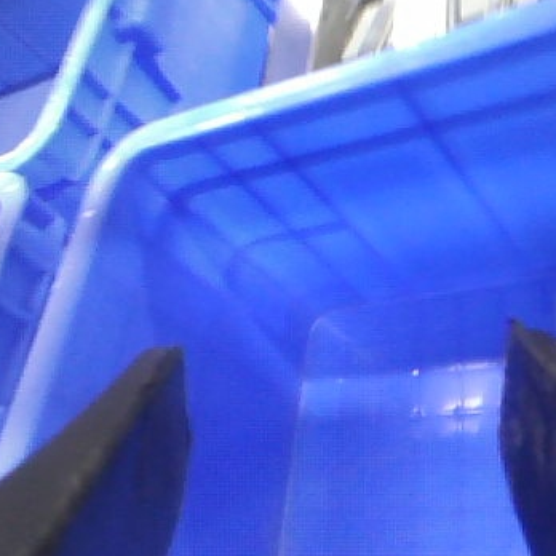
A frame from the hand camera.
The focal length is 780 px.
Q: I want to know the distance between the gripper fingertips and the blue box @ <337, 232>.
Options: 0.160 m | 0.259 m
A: 0.259 m
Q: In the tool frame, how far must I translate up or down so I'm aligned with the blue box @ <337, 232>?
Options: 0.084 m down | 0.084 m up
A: 0.084 m down
